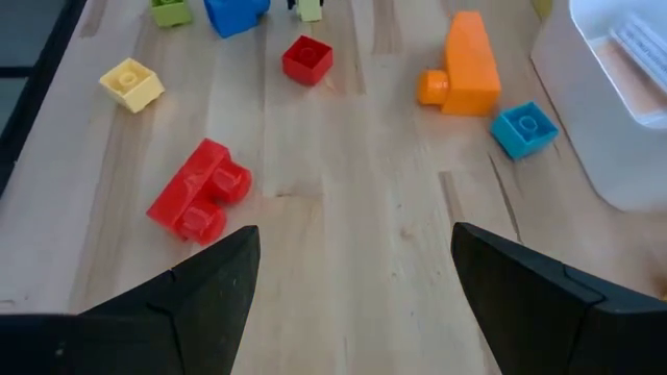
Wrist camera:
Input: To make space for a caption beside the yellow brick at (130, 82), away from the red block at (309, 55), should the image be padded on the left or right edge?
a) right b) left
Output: b
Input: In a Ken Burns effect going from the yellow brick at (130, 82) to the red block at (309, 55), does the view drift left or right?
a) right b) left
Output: a
